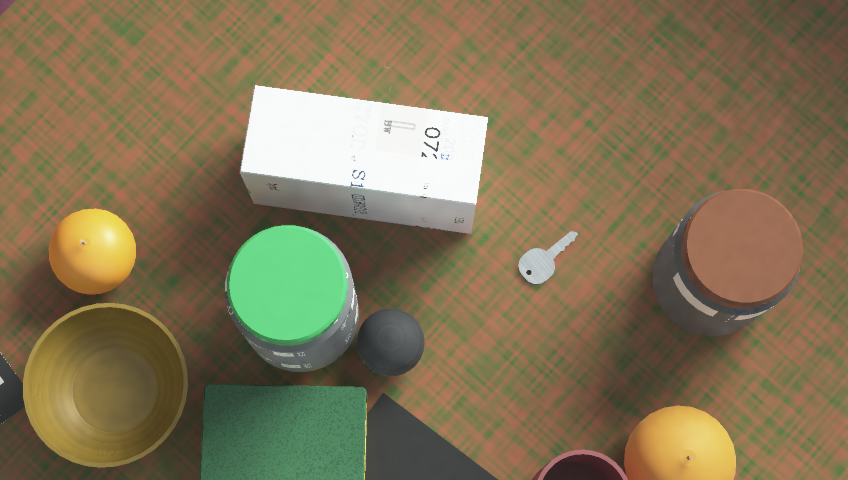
What's the distance between the point at (x=845, y=301) and the box at (x=363, y=159)? I need it in cm. Answer: 37.3 cm
What distance separates the point at (x=345, y=132) from the camera? I need it in cm. Answer: 109.5 cm
Range to the box at (x=363, y=159)? I need it in cm. Answer: 109.1 cm
From the camera, how far is the jar at (x=728, y=262)? I need it in cm. Answer: 105.1 cm
Can you tell how far the point at (x=779, y=208) is from the camera? I need it in cm. Answer: 105.9 cm
Is distance camera to the key at (x=543, y=260) smaller than 50 cm? Reply YES or NO. Answer: NO
What is the direct line distance between the key at (x=543, y=260) and the jar at (x=728, y=262)? I need it in cm. Answer: 16.7 cm
